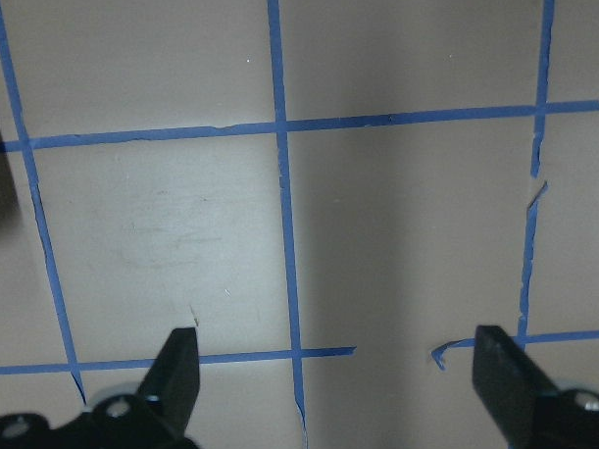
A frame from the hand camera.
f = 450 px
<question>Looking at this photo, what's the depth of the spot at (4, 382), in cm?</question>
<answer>~46.8cm.</answer>
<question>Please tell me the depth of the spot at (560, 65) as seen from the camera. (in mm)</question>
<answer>~411mm.</answer>
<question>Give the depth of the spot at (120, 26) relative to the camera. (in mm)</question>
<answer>~395mm.</answer>
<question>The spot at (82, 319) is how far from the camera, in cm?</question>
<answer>~45.5cm.</answer>
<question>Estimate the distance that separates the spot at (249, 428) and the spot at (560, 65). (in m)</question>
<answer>~0.470m.</answer>
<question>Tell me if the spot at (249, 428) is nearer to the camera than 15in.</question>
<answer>No.</answer>
